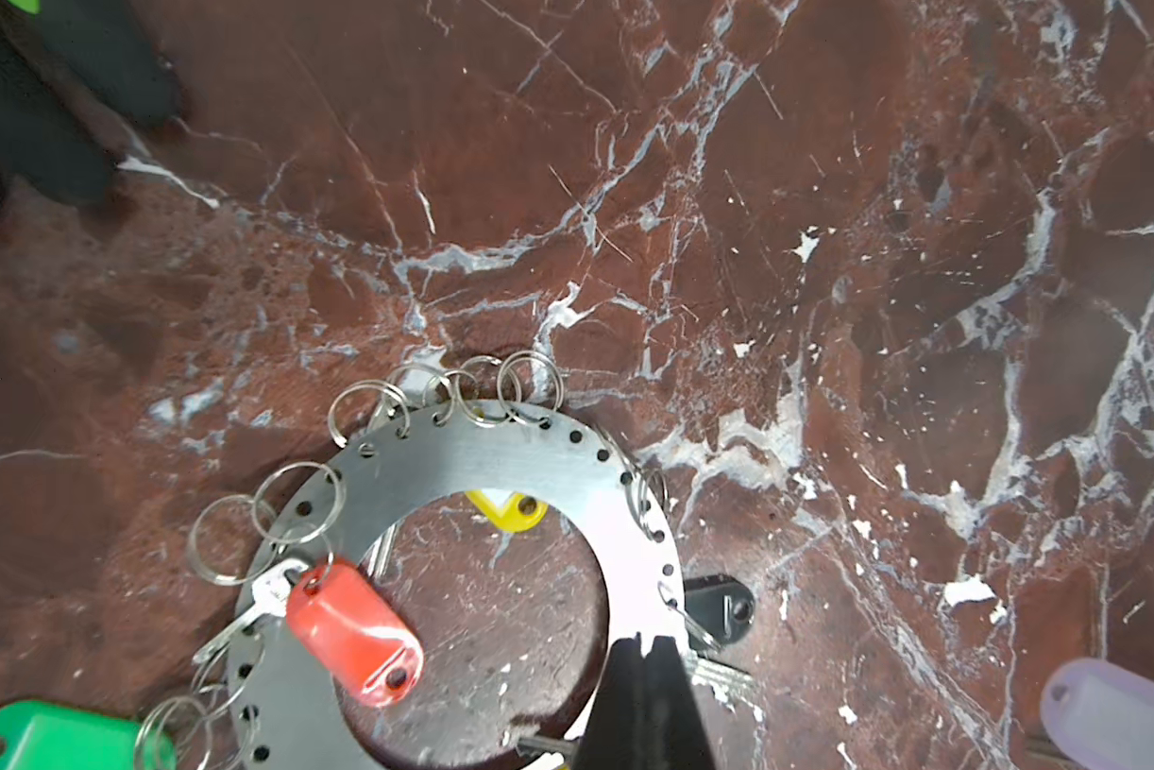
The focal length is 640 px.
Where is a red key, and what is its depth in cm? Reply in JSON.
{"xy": [354, 632], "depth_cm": 19.1}
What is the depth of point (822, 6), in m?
0.275
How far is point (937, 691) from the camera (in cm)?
26.8
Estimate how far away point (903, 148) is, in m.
0.284
